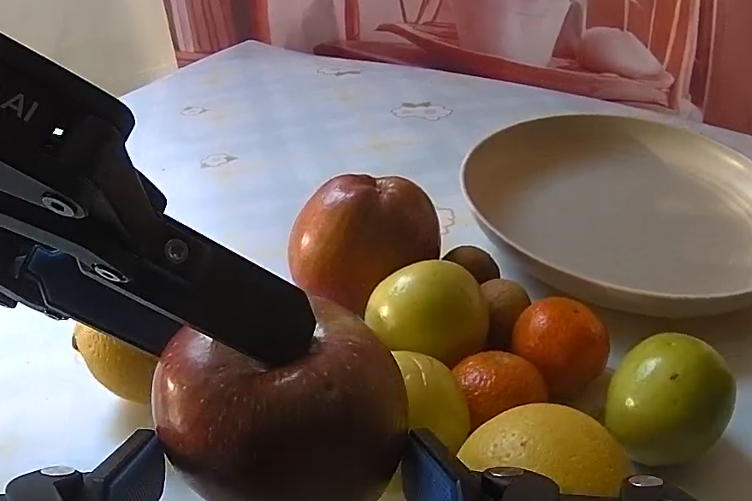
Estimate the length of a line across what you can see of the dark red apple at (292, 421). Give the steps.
Real size ≈ 4.8 cm
Edges: (166, 452), (406, 395)
Size in pixels = √((406 − 166)² + (452 − 395)²) = 247 px
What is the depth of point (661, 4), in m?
0.503
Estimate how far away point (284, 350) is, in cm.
11.4
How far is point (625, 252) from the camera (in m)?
0.307
